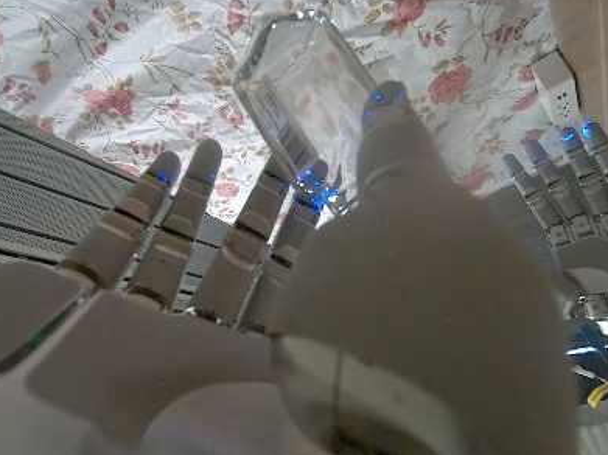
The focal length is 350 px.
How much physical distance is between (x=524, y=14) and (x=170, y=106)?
658 mm

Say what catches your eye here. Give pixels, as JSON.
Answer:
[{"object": "clear glass salt shaker", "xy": [300, 79]}]

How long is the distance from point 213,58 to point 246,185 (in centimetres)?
34.1

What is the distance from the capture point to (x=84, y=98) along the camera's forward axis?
622mm

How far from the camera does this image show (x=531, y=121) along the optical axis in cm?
94.3

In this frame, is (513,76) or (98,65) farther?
(513,76)

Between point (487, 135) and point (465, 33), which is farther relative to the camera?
point (487, 135)

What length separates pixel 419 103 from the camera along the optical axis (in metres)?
0.75

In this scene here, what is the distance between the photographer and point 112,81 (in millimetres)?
608

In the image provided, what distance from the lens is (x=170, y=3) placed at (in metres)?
0.52

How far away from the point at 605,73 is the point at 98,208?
1596 millimetres

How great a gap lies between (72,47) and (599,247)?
2.532 ft

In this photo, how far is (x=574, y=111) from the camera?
0.83 m

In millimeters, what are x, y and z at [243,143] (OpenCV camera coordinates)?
(-141, -174, 766)

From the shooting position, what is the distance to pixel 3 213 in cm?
113.5

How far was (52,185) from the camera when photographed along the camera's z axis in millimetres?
1300

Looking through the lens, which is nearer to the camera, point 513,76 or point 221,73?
point 221,73

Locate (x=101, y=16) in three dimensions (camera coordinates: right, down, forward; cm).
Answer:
(-32.7, -31.7, 51.5)
